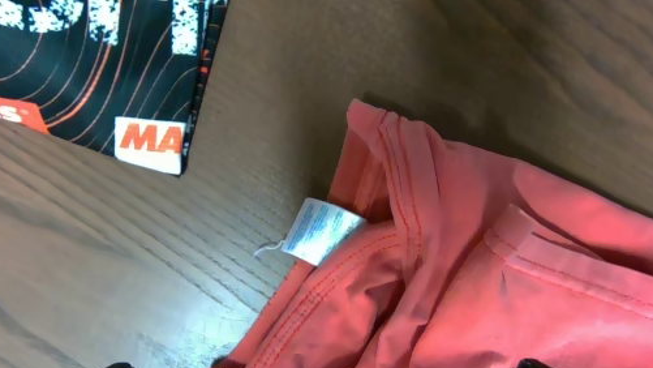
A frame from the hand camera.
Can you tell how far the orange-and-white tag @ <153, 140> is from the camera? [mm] 202 millimetres
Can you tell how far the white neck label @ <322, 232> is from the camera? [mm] 212 millimetres
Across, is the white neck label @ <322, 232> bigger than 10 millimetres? yes
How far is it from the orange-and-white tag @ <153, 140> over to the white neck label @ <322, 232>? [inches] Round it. 4 inches
